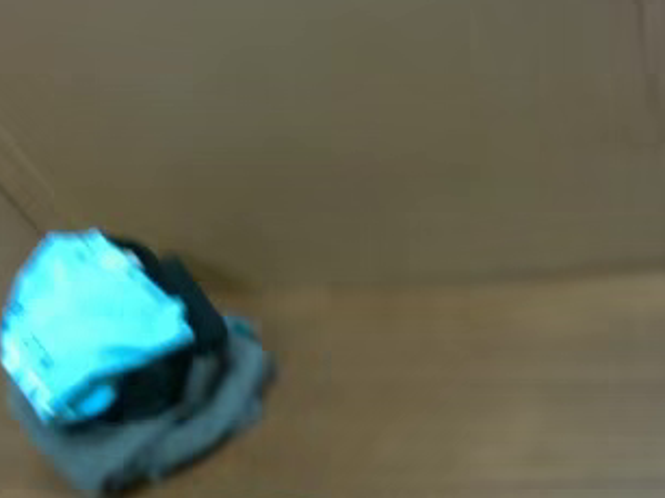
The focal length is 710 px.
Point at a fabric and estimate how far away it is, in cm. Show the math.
Pixel: (111, 455)
Edge pixels: (43, 448), (267, 380)
Size in the image = sqrt((267 - 43)^2 + (448 - 380)^2) = 234 px
Actual size ≈ 27.6 cm
Depth = focal length * actual size / size in the image = 710 * 27.6 / 234 = 83.7 cm
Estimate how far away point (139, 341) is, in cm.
78.4
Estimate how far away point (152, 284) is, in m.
0.821
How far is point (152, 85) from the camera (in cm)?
83.1
